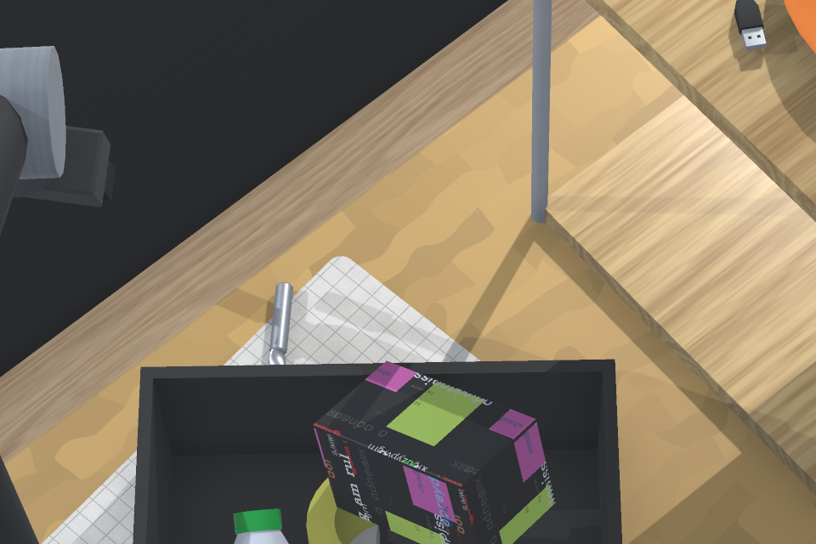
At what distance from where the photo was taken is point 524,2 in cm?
286.9

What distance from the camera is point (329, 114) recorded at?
2.779 meters

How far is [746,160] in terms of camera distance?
2.057m

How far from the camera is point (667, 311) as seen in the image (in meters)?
2.004

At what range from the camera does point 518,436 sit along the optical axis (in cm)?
177.4

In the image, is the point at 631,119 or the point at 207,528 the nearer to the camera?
the point at 207,528

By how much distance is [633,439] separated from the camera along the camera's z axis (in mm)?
1979

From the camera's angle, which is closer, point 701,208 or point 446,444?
point 446,444

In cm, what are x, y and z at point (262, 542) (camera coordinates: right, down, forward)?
(-9.2, 17.1, 187.4)

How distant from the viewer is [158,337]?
2.710 metres

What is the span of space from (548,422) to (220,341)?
24.1 centimetres

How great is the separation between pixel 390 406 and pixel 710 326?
28.2 centimetres

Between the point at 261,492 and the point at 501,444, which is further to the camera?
the point at 261,492

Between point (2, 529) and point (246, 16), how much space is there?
1060 mm

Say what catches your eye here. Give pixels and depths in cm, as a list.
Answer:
- USB stick (750,24): 172.7 cm

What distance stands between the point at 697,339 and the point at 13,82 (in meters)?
0.583

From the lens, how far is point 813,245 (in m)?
2.024

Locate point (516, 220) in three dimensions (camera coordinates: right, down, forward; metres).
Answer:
(0.075, -0.036, 2.061)
